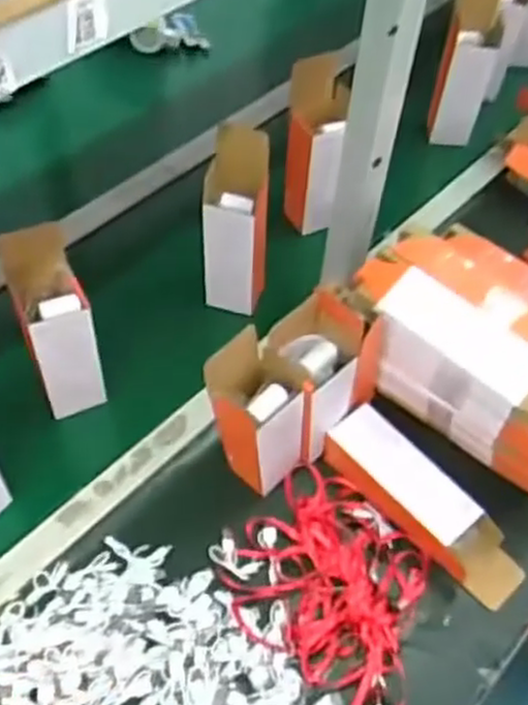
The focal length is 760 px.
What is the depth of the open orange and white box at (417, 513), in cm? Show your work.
Endpoints: (338, 423), (517, 589)
True size: about 26.3 cm
Size in the image = sqrt((517 - 338)^2 + (589 - 423)^2) = 244 px
Distance = focal length * true size / size in the image = 760 * 26.3 / 244 = 81.9 cm
